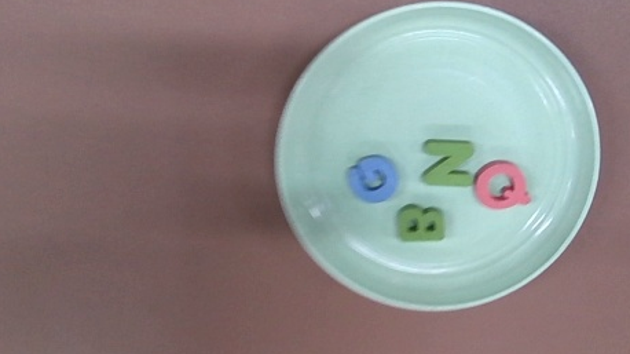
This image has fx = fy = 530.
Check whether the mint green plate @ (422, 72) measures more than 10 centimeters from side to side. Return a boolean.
true
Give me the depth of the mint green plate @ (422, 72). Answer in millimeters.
330
